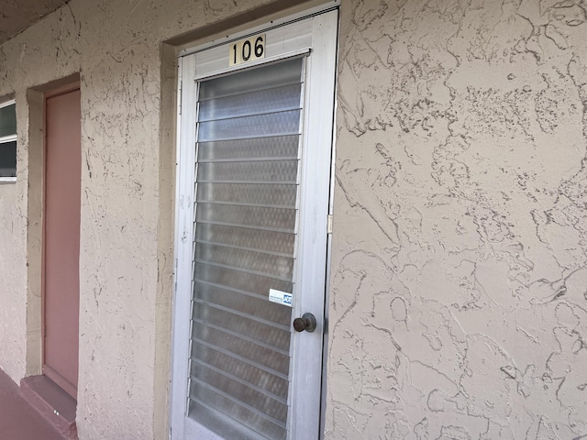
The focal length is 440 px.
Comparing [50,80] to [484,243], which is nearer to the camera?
[484,243]

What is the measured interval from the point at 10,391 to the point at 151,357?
7.45 feet

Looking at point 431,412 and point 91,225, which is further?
point 91,225

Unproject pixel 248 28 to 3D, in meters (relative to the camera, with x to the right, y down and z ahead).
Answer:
(-0.22, -0.91, 2.09)

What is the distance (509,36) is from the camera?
49.9 inches

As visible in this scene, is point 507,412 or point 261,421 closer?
point 507,412

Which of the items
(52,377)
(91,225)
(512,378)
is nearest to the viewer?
(512,378)

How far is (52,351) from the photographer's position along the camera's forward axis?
376 cm

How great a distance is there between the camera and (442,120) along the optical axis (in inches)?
54.7

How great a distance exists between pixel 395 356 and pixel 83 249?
92.9 inches

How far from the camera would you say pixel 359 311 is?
5.21 ft

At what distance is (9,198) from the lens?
3.99 m

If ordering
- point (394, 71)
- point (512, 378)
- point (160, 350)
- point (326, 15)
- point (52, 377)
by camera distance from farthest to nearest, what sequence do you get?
point (52, 377) → point (160, 350) → point (326, 15) → point (394, 71) → point (512, 378)

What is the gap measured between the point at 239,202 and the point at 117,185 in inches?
38.4

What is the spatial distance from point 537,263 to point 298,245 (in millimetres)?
943

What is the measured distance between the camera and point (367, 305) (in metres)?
1.57

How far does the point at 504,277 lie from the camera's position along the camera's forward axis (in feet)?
4.20

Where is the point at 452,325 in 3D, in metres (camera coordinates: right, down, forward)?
(0.50, 0.33, 1.37)

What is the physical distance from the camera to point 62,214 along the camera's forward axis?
3570 millimetres

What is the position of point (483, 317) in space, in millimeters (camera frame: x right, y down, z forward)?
(567, 291, 1312)

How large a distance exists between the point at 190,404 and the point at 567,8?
239cm

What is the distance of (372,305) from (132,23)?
7.00 feet

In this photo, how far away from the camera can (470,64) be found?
1.34m
